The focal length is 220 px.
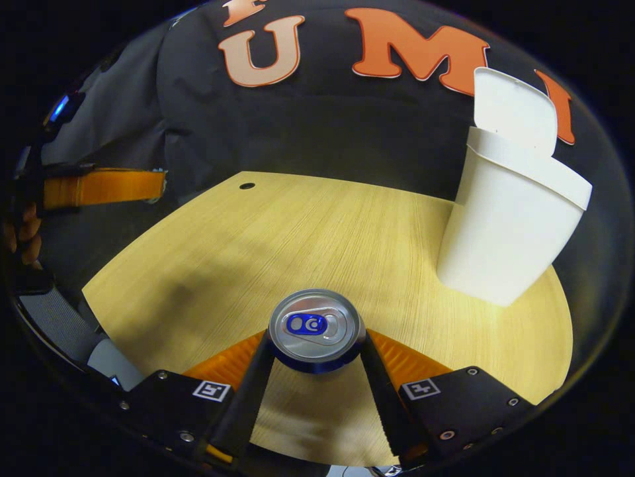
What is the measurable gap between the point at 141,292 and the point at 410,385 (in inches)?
17.43

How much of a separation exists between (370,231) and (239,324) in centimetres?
32.5

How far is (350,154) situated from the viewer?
22.96 inches

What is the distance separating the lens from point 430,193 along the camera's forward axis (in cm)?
56.8

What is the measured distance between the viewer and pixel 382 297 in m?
0.301

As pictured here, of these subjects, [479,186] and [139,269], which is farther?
[139,269]

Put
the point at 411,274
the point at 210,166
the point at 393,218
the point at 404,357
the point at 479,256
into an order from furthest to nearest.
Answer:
the point at 210,166
the point at 393,218
the point at 411,274
the point at 479,256
the point at 404,357

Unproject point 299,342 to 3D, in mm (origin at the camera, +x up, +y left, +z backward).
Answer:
(-71, 11, -116)

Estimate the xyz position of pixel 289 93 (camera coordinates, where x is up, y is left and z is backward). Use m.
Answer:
(0.467, 0.077, -0.470)

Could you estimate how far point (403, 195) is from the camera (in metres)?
0.585

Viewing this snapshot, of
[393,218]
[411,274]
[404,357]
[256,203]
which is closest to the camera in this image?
[404,357]

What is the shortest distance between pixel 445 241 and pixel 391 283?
0.464 feet

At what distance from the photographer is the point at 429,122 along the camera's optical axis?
0.403 metres

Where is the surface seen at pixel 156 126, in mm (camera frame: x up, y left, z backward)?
(479, 591, -508)

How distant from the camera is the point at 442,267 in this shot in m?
0.315

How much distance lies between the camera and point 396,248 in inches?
15.61

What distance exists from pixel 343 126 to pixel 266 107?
0.829 ft

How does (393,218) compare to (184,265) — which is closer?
(184,265)

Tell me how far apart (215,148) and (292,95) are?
353 mm

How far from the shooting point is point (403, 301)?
0.291 m

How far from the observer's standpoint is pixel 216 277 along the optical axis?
1.104ft

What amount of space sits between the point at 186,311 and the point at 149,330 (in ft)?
0.273

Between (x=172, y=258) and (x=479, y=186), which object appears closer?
(x=479, y=186)
